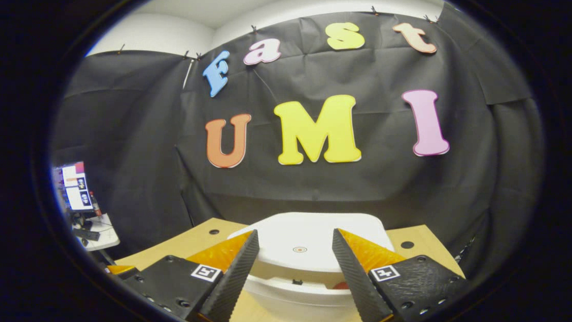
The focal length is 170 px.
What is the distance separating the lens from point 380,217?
56.8 centimetres

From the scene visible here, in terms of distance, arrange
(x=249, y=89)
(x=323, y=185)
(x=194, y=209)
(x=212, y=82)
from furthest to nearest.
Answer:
(x=194, y=209) > (x=212, y=82) > (x=249, y=89) > (x=323, y=185)

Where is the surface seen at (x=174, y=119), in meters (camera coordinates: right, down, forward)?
(-0.768, -0.314, 0.893)

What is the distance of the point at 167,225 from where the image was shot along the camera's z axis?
0.817m

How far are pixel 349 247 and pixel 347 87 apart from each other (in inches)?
26.25

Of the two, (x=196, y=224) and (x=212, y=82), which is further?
(x=196, y=224)

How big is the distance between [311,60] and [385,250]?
2.707 ft

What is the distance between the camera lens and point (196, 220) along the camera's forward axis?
38.59 inches

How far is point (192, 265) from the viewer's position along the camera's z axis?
2.60 inches

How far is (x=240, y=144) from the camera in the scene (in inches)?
31.13

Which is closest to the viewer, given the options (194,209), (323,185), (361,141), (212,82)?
(361,141)

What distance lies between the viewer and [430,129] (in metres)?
0.426

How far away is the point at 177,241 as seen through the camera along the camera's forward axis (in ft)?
1.901

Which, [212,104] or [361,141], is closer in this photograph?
[361,141]

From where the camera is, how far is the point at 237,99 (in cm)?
79.6

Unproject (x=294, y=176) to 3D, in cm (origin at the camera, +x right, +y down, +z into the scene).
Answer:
(3.7, 7.5, 69.6)

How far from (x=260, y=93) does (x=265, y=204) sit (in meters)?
0.610

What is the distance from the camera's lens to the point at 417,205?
1.633 feet

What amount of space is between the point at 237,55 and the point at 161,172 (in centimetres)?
95.5

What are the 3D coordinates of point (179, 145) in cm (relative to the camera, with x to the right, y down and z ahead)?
(-70.9, -11.9, 91.4)

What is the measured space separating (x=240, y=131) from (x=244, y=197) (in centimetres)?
37.8

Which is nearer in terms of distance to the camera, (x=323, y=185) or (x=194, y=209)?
(x=323, y=185)

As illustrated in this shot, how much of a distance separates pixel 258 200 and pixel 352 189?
438mm
